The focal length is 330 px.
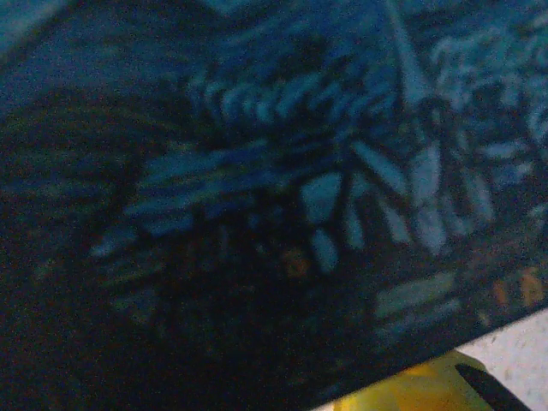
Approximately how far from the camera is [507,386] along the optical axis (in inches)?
4.62

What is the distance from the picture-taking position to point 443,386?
0.057 meters

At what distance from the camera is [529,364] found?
0.119 meters

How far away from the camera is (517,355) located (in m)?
0.118
